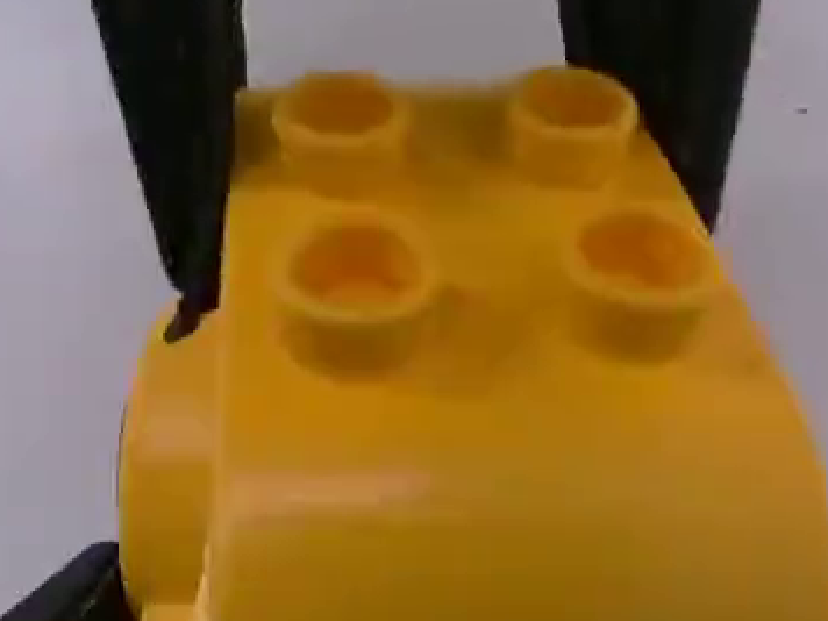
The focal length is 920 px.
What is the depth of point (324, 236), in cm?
6.2
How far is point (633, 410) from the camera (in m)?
0.057
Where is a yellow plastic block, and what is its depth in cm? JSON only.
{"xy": [526, 554], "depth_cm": 5.3}
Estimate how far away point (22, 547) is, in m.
0.114
